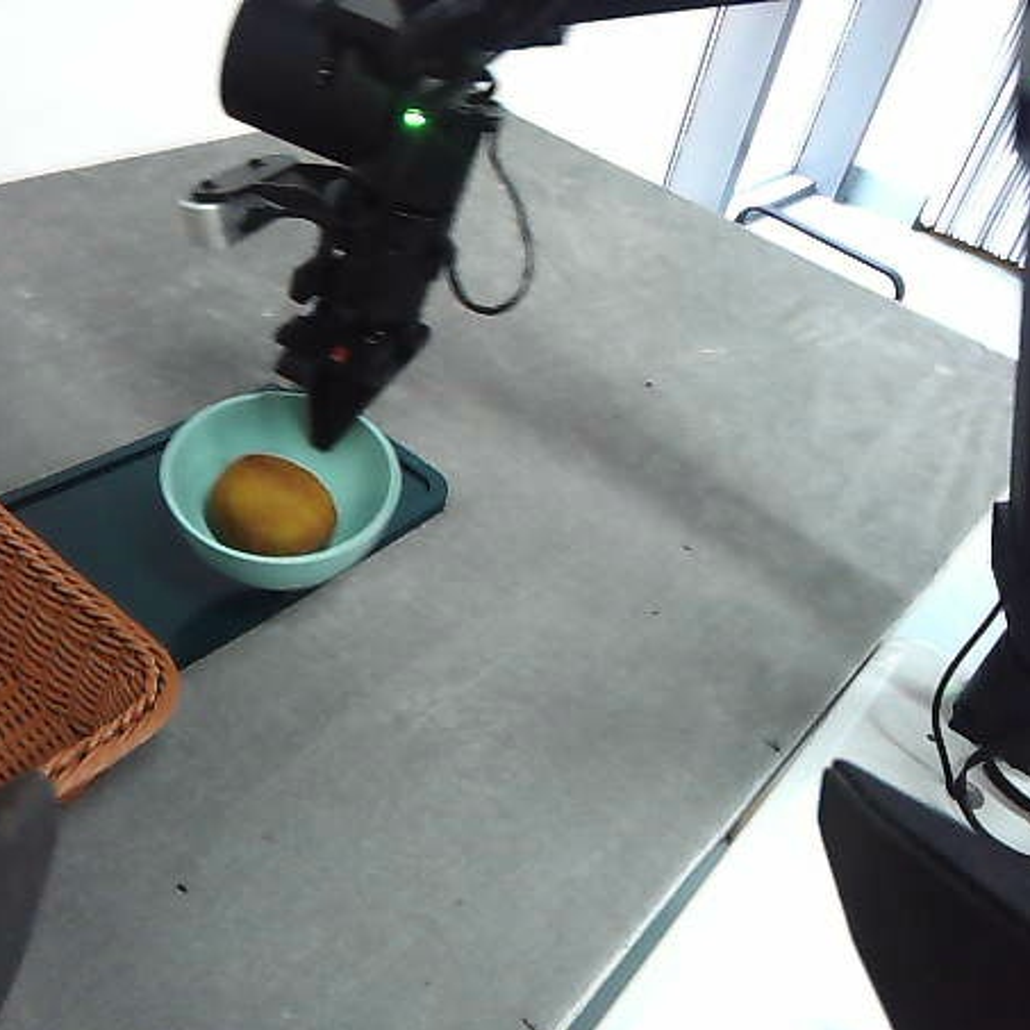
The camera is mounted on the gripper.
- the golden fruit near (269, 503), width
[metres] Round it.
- 0.07 metres
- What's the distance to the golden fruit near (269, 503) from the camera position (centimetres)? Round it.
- 57 centimetres
